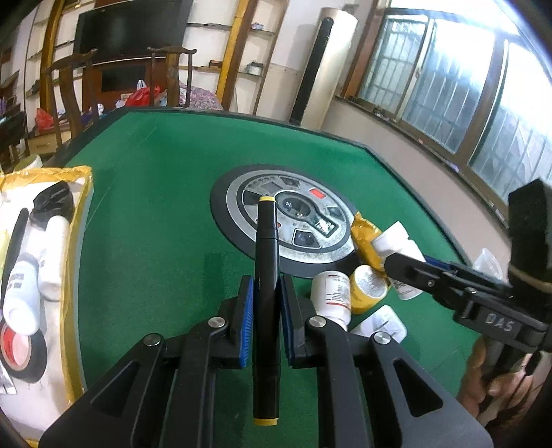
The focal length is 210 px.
camera range to the black marker at column 266, row 276: 11 cm.
camera range to the green desk at column 155, row 207: 21 cm.
camera range to pixel column 311, row 248: 22 cm.
camera range to pixel column 313, row 192: 31 cm.
camera range to pixel column 389, row 282: 17 cm.
camera range to pixel column 312, row 67: 134 cm.
pixel column 163, row 221 camera depth: 20 cm.
pixel column 401, row 95 observed depth: 112 cm.
